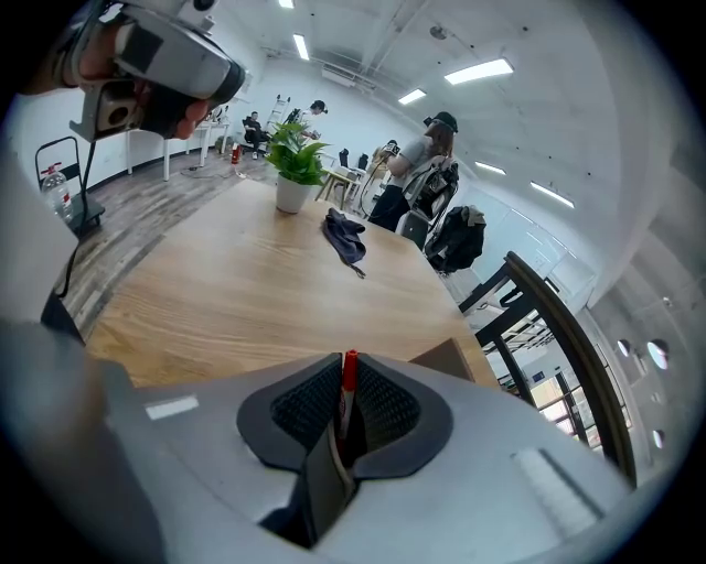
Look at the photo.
> Check: the point at column 343, row 349 nearer than 40 centimeters to camera?
Yep.
> Say the depth of the point at column 449, row 256. I need it in centimeters. Just the number.
167.5
> How far is the point at column 211, row 182 from where the picture was taken? I need it in centimeters. Just the number.
182.9
> Depth of the point at column 467, row 371 from the viewer? I need it in centimeters. Just the number.
8.6
> How far from the point at column 311, row 343 is the point at column 343, row 349? I need it in centimeters. Just the number.
4.7
> In the actual world, the point at column 340, row 177 is how far from the point at column 467, row 371? I need it in centimeters. Just the number.
190.5
> Which is closer: the point at column 311, row 343, the point at column 447, row 186?
point at column 311, row 343
